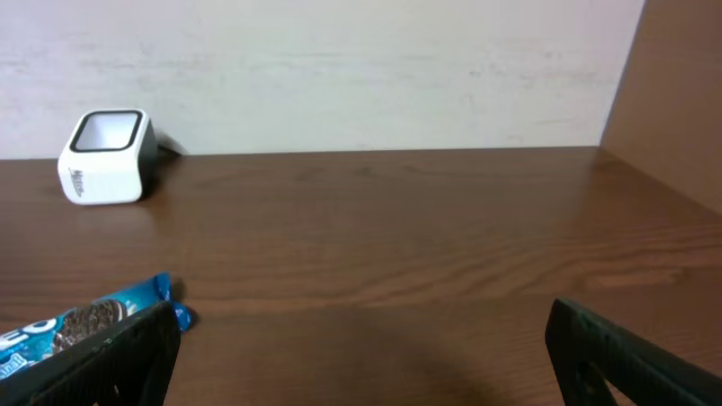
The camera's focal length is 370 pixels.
left or right the white barcode scanner = Left.
tool tip to the white barcode scanner along axis = 32.6 cm.
